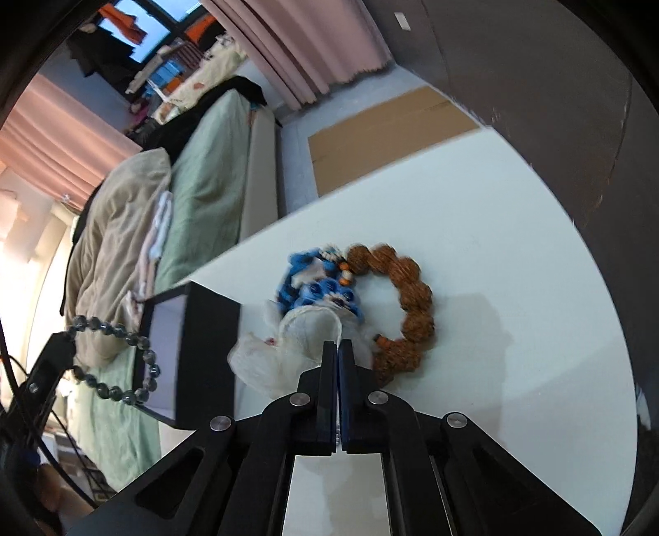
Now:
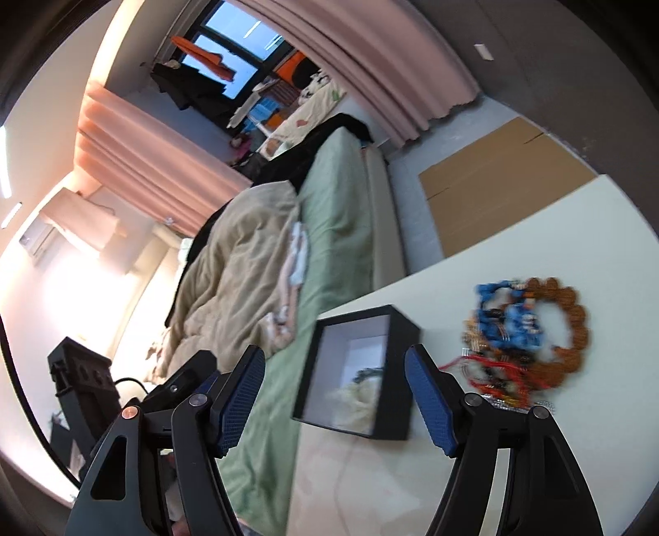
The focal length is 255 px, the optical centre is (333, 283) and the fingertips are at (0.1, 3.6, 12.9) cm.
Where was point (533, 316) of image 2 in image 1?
[341, 296]
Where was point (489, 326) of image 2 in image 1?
[288, 306]
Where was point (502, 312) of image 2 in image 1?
[300, 290]
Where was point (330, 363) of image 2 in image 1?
[162, 345]
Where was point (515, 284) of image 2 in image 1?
[327, 253]
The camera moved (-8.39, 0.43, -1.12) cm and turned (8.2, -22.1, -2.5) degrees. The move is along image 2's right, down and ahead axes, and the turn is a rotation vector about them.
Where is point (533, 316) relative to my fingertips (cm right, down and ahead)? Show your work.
Match in image 1: (341, 296)
Lens distortion: too large to triangulate
Depth ~ 13.2 cm
Right of the camera ~ 13.7 cm
Down from the camera ~ 2.3 cm
Offset = (right, down, depth) - fingertips = (13.7, 2.3, 13.2) - (0.1, 3.6, 12.9) = (13.6, -1.3, 0.3) cm
Between the fingers? no
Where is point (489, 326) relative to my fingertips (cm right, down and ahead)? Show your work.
Match in image 1: (288, 306)
Lens distortion: too large to triangulate
Depth ~ 15.6 cm
Right of the camera ~ 11.2 cm
Down from the camera ~ 3.1 cm
Offset = (right, down, depth) - fingertips = (11.2, 3.1, 15.6) - (0.1, 3.6, 12.9) = (11.1, -0.5, 2.7) cm
Between the fingers? no
